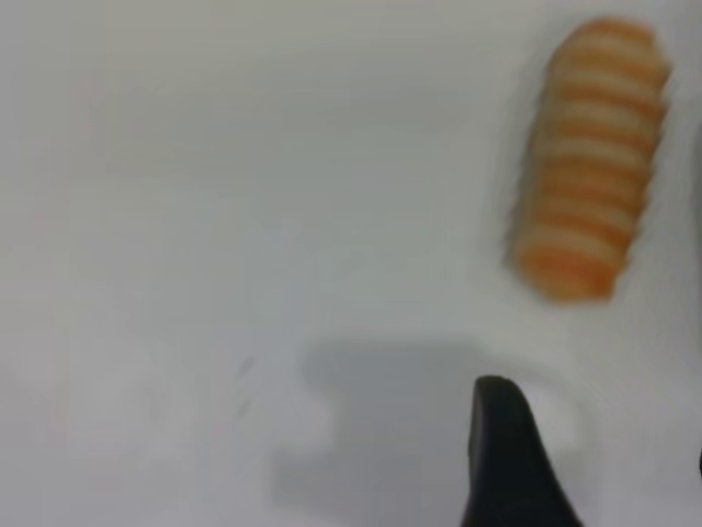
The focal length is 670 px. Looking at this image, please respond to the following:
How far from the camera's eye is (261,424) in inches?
14.75

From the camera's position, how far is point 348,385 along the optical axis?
0.373m

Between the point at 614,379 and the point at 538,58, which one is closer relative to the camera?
the point at 614,379

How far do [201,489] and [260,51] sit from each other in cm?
26.0

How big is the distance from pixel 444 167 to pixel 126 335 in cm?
20.9

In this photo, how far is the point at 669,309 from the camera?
0.362 m

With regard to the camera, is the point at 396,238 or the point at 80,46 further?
the point at 80,46

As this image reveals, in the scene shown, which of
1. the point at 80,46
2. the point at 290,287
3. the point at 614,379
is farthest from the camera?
the point at 80,46

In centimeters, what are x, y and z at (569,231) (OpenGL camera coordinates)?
(10.4, 2.0, -33.1)

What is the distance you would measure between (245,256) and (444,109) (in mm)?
146

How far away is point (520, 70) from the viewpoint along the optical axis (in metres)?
0.394

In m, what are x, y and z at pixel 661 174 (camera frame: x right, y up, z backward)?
(0.168, 0.054, -0.375)

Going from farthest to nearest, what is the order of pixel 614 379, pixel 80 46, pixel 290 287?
pixel 80 46, pixel 290 287, pixel 614 379

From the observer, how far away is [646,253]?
368 mm

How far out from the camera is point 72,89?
16.78 inches

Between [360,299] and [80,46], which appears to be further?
[80,46]

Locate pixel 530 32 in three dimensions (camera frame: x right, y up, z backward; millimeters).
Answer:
(101, 140, -397)

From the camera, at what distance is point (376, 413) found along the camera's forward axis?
0.368 m

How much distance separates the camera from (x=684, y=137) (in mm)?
377

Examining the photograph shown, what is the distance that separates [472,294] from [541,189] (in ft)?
0.227

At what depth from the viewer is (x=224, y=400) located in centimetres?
37.9

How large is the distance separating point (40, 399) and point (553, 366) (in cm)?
29.1

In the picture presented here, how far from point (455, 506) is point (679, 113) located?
0.249 m
